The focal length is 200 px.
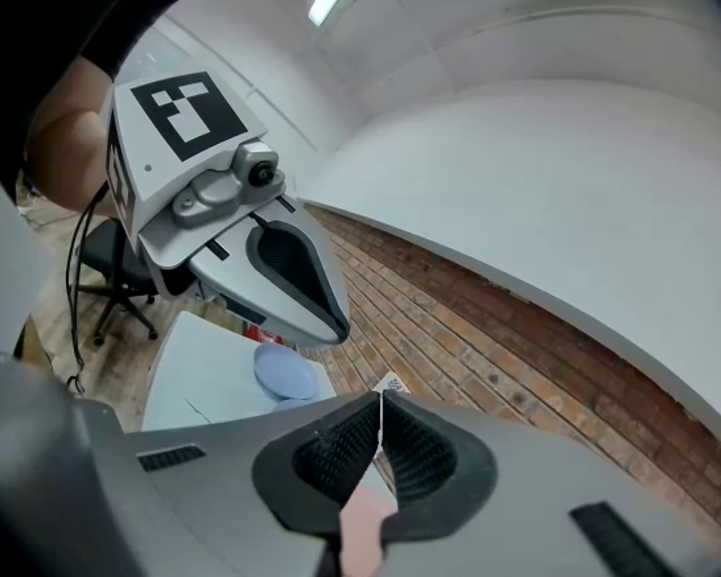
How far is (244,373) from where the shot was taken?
58.2 cm

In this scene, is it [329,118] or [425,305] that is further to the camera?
[329,118]

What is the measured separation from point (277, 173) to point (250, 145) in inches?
1.18

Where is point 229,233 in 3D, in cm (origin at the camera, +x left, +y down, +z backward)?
(7.3, -3.1, -10.0)

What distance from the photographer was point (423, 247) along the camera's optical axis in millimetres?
858

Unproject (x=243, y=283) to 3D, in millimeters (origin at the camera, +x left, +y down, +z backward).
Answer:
(60, -3, -97)

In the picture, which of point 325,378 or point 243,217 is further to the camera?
point 325,378

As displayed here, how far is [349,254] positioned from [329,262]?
122.4cm

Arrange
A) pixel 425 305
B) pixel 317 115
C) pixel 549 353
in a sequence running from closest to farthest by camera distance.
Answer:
pixel 549 353
pixel 425 305
pixel 317 115

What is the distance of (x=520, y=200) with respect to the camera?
530 millimetres

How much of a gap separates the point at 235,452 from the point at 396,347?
761 millimetres

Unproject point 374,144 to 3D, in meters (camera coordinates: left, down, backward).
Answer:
(-0.118, -1.505, -1.836)

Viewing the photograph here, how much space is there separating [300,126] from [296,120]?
0.340 ft

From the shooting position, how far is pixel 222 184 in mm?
93

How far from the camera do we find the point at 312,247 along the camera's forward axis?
141mm

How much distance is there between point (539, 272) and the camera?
1.334 ft

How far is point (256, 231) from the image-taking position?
11.3 cm

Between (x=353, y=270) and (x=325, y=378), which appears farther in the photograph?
(x=353, y=270)

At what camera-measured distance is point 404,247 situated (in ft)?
3.352

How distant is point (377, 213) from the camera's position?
1076 millimetres

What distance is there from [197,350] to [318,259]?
63.4 cm

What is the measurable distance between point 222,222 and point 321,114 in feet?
12.081

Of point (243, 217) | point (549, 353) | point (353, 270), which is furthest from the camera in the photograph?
point (353, 270)
